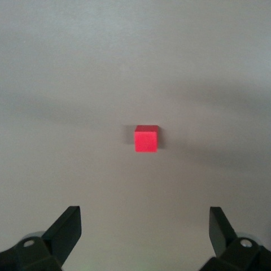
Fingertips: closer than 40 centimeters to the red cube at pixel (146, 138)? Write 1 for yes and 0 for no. 1
